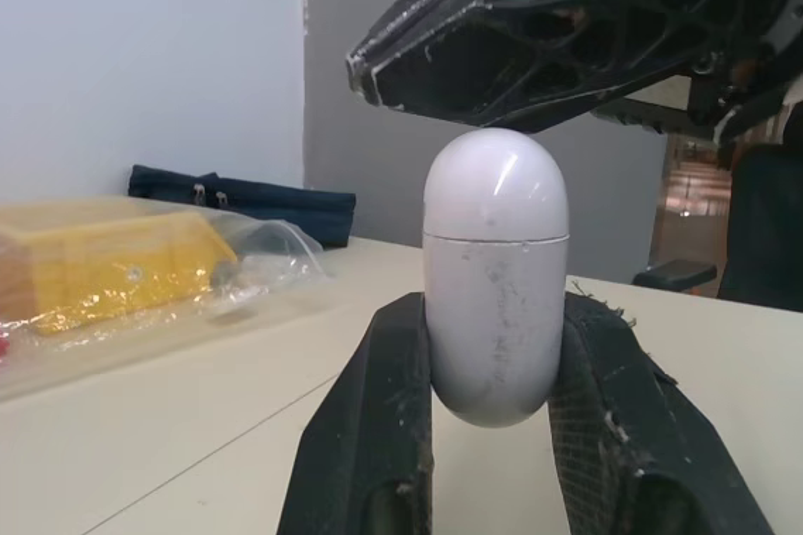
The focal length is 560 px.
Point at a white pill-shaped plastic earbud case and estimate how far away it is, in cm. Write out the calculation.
Pixel: (496, 275)
Endpoints: (495, 129), (495, 427)
Span in pixels = 427 - 129 = 298 px
Real span ≈ 4.3 cm
Distance = focal length * real span / span in pixels = 560 * 4.3 / 298 = 8.1 cm
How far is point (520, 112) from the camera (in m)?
0.093
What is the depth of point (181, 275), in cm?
44.1
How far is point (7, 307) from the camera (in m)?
0.364
